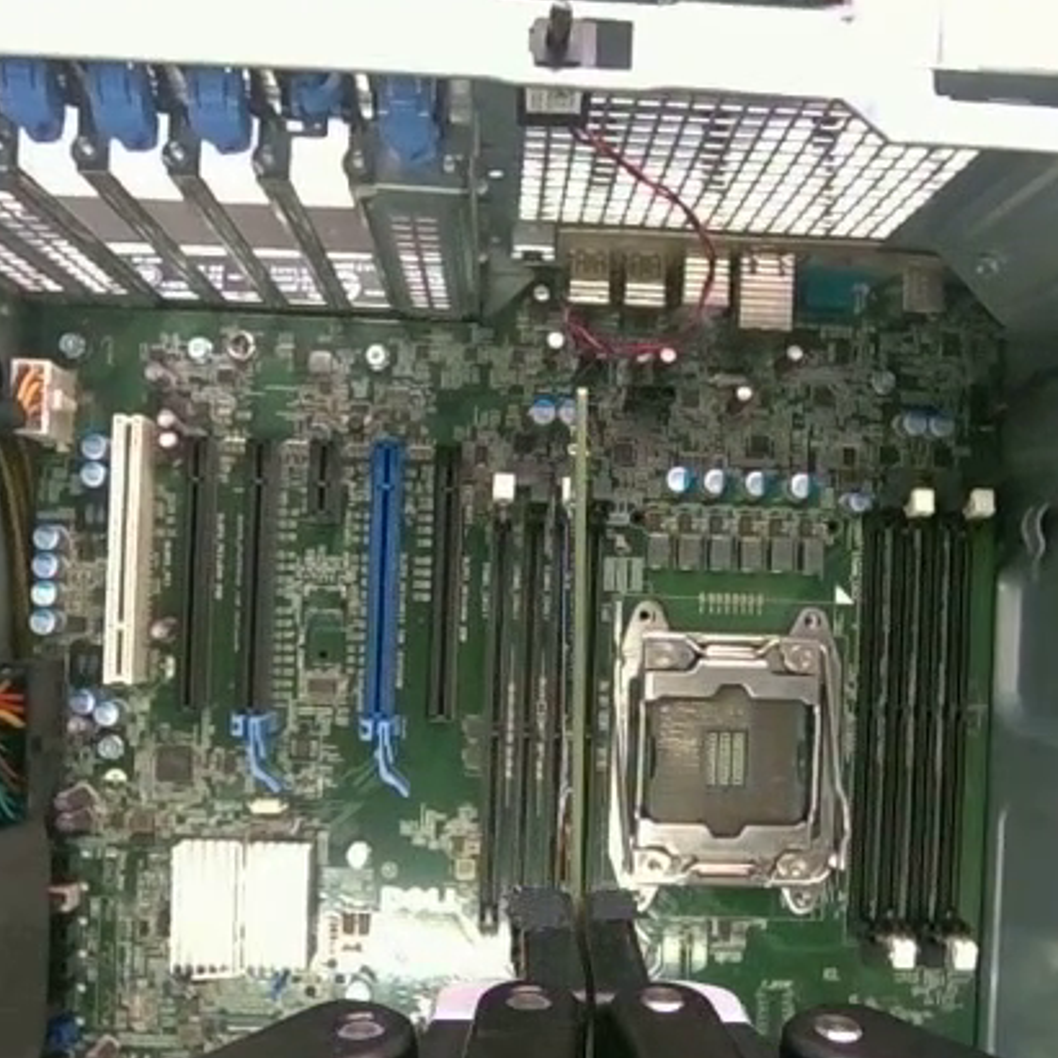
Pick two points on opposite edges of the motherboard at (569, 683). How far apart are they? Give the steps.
Real span: about 30.5 cm
Opposite edges: (71, 705), (989, 665)
Span in pixels = sqrt((989 - 71)^2 + (705 - 665)^2) = 919 px
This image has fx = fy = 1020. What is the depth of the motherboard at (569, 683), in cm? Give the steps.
Depth = focal length * real span / span in pixels = 1020 * 30.5 / 919 = 33.9 cm
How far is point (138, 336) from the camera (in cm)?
33.4
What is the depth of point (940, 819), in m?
0.343
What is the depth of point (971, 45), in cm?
20.8
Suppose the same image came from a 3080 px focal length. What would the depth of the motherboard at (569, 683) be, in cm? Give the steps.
Depth = focal length * real span / span in pixels = 3080 * 30.5 / 919 = 102.2 cm
